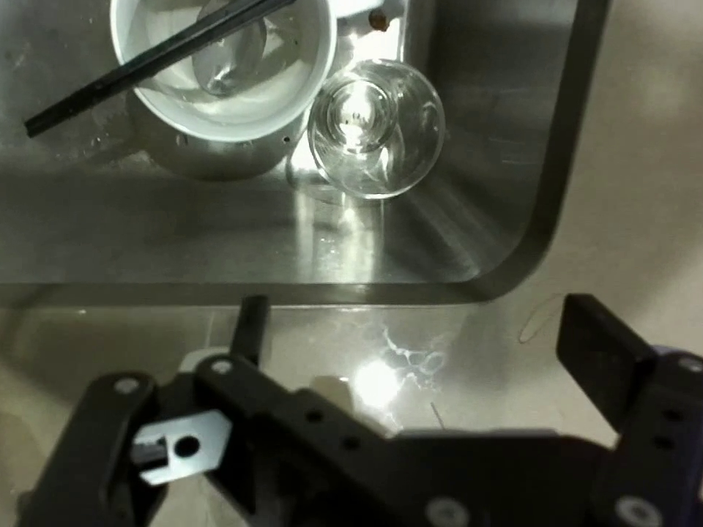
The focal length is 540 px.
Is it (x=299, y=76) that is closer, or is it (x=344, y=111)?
(x=299, y=76)

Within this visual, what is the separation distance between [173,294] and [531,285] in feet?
0.468

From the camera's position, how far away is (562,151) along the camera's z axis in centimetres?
20.7

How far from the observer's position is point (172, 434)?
0.110m

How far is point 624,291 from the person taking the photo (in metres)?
0.228

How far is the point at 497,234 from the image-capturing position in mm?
247

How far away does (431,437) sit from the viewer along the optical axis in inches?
3.87

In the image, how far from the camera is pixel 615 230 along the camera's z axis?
0.706ft

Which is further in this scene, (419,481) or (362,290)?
(362,290)

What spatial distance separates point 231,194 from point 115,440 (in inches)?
10.69

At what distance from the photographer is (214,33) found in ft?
0.839

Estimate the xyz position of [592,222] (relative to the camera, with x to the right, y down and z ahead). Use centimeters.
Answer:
(9.2, -1.6, 21.3)

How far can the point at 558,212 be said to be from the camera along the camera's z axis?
0.692 ft

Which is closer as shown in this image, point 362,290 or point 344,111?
point 362,290

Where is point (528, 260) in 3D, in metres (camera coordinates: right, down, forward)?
(0.071, -0.001, 0.222)

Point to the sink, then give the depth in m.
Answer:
(66,227), 0.278 m

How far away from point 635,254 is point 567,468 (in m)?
0.157

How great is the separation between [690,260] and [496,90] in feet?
0.375
